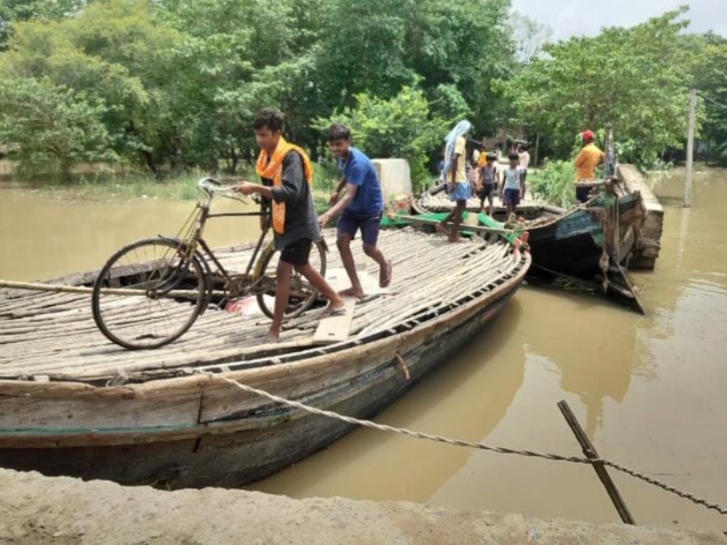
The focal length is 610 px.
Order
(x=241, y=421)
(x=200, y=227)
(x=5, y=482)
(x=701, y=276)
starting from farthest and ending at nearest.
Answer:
(x=701, y=276)
(x=200, y=227)
(x=241, y=421)
(x=5, y=482)

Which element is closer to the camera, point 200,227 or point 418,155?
point 200,227

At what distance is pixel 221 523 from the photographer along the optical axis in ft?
6.94

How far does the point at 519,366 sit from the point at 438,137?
9441mm

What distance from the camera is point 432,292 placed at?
15.8 ft

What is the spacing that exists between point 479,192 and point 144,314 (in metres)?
6.48

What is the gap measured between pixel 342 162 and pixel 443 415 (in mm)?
1990

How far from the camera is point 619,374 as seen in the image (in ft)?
16.9

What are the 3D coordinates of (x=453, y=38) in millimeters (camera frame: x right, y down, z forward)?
(2629, -6816, 17573)

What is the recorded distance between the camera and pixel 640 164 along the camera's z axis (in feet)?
42.6

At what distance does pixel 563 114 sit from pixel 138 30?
10.1m

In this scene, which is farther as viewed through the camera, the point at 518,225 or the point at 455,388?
the point at 518,225

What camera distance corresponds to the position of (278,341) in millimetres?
3605

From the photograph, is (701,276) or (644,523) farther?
(701,276)

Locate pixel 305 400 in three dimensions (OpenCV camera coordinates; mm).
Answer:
(-301, 674, 3248)

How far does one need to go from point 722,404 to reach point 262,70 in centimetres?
1542

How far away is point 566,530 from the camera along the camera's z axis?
2063 mm

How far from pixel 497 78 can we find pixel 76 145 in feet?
39.3

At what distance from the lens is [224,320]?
399 cm

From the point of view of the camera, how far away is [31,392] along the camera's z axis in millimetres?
2501

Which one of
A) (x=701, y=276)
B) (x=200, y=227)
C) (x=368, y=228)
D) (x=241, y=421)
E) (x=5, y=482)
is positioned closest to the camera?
(x=5, y=482)

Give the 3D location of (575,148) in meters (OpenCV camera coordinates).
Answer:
(4.78, -2.79, 13.42)

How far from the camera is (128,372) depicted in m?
2.85
